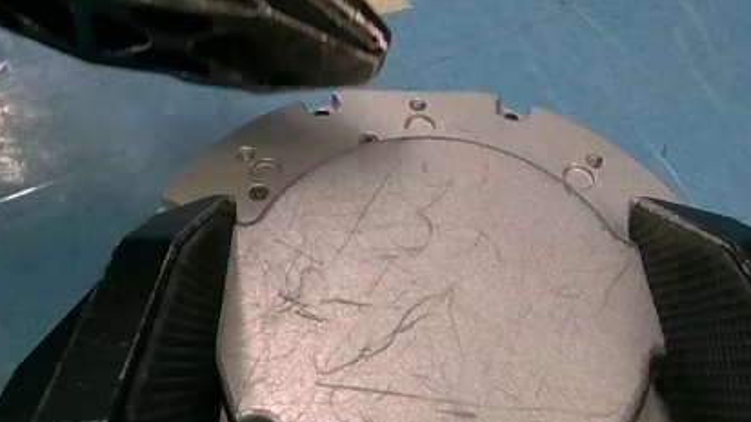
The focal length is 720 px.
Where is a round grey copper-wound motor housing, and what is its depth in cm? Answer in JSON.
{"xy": [440, 342], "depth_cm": 8.8}
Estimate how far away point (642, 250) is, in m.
0.098
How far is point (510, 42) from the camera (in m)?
0.202
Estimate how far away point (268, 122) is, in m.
0.121
